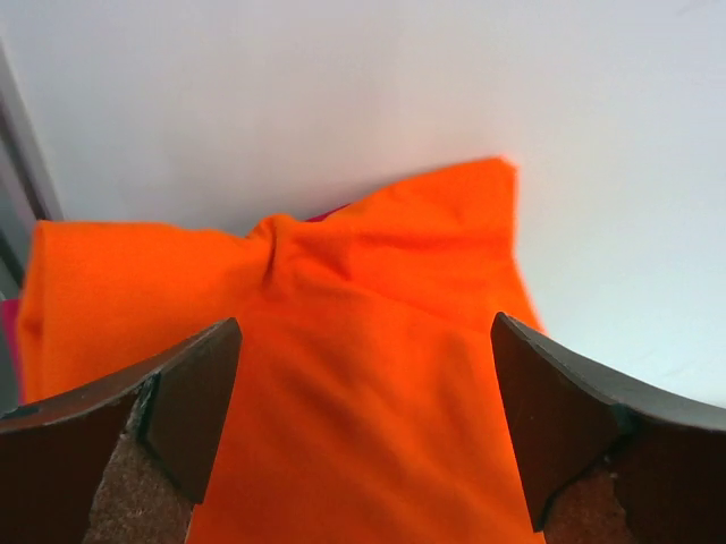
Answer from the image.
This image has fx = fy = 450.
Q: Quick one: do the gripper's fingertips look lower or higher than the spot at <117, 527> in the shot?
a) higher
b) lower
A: a
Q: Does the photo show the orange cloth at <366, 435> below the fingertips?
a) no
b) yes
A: b
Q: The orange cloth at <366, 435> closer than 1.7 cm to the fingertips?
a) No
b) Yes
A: a
